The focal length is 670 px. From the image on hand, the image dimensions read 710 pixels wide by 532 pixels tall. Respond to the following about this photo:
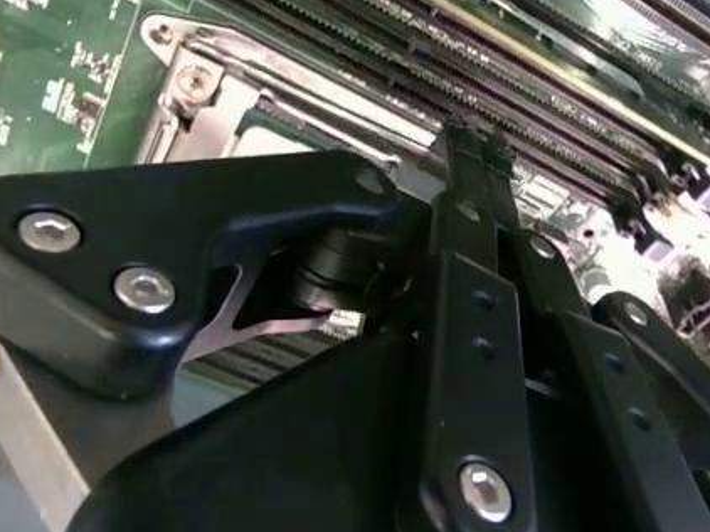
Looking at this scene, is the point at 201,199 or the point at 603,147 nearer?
the point at 201,199

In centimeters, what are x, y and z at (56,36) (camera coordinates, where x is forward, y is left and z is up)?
(16.6, 7.3, 5.7)

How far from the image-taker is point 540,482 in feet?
0.251

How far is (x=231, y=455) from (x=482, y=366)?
0.100 feet

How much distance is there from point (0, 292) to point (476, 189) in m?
0.083

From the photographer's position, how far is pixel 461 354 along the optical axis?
7.9 centimetres

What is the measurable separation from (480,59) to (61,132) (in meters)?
0.113

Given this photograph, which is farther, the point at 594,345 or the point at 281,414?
the point at 594,345

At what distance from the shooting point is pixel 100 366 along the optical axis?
0.234 ft

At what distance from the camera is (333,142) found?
6.75 inches

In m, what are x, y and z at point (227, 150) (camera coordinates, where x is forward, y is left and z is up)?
(0.174, 0.033, 0.030)

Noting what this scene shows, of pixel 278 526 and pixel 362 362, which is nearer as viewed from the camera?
pixel 278 526

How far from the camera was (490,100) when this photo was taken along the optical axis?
15.9 centimetres

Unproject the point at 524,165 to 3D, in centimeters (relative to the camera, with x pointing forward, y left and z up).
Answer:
(17.2, -4.5, 2.6)

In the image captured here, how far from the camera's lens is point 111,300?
71mm

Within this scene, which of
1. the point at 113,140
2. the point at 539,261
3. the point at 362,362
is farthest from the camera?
the point at 113,140

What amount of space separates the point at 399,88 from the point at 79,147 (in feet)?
0.295

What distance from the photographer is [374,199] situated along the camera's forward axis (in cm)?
10.9

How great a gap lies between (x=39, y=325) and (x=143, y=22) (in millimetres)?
110

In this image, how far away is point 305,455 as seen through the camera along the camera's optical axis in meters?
0.068

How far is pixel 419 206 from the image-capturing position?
0.398ft

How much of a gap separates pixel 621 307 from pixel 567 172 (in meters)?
0.063

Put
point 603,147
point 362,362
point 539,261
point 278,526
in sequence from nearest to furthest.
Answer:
point 278,526 → point 362,362 → point 539,261 → point 603,147
